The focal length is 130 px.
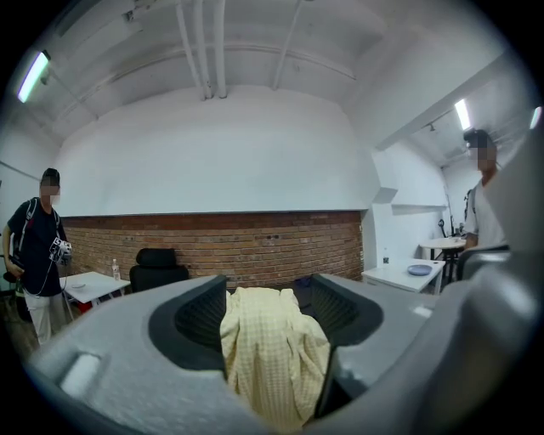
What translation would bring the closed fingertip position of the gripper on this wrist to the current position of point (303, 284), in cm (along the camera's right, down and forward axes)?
(27.7, 55.8, 94.2)

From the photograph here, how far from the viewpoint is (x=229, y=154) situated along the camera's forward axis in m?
1.06

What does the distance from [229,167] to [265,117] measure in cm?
72.1

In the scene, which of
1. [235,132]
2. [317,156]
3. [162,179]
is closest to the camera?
[162,179]

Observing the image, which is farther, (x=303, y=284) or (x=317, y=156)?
(x=317, y=156)

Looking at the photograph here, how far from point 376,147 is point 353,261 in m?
1.37

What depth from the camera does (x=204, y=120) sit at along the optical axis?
1.05 meters

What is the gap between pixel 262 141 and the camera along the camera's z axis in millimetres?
1130

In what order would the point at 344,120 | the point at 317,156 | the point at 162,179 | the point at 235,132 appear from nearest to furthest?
the point at 162,179 < the point at 235,132 < the point at 317,156 < the point at 344,120

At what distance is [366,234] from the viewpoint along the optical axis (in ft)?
4.22

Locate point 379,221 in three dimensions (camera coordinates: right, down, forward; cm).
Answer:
(121.8, 6.0, 120.6)

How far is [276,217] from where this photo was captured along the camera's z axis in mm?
1194

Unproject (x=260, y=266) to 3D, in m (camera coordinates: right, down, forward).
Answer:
(-0.104, 0.457, 1.112)

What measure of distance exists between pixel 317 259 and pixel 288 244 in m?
0.35

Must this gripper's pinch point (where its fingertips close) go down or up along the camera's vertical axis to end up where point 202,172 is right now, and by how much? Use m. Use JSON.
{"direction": "up", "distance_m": 0.425}

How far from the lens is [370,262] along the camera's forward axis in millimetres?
1217

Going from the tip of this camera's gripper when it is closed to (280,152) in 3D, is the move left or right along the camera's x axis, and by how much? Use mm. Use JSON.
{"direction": "right", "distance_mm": 77}

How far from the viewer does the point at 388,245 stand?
118.4cm

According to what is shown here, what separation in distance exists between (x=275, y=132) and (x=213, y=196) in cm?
87.9

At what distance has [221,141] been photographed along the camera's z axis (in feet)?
3.47

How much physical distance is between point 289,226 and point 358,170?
42.80 inches

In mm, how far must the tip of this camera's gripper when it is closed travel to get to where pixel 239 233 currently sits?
1052

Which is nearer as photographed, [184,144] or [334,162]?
[184,144]

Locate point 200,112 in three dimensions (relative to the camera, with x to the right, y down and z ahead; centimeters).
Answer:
(-77.5, -112.0, 105.3)

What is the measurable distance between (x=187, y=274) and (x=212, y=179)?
845 millimetres

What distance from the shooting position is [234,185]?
3.386ft
